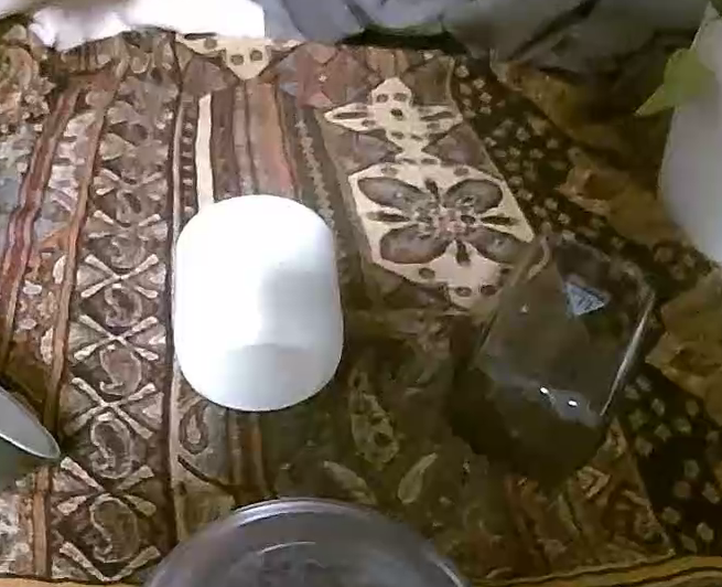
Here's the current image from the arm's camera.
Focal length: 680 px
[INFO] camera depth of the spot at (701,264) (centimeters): 41
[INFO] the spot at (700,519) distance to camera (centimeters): 27
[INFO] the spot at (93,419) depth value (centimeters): 26
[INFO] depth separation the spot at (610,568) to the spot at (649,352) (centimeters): 9
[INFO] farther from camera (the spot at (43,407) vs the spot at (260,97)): spot at (260,97)
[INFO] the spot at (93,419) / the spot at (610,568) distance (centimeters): 22
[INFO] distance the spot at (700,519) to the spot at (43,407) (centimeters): 29
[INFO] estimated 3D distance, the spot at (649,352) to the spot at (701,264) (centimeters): 11
